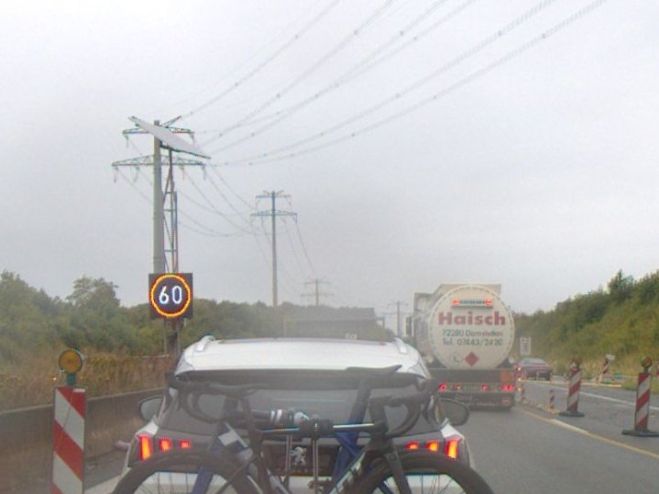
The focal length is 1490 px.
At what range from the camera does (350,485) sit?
585cm

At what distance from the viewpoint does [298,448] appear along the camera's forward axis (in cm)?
626

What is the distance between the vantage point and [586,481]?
18042mm

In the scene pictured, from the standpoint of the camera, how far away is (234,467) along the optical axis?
5995 mm

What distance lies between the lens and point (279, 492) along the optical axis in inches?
251

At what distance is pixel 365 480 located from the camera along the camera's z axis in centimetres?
596

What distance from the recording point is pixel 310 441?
20.3 feet
